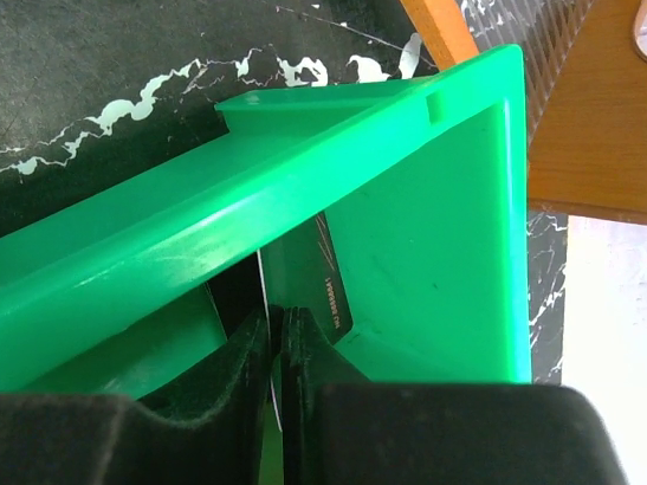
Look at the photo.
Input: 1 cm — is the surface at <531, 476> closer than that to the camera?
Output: No.
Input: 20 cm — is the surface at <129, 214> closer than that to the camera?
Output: Yes.
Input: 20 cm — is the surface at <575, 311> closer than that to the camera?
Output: No.
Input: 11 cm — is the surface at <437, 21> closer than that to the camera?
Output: No.
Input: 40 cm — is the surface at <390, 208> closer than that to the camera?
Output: Yes.
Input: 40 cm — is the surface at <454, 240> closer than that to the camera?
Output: Yes.
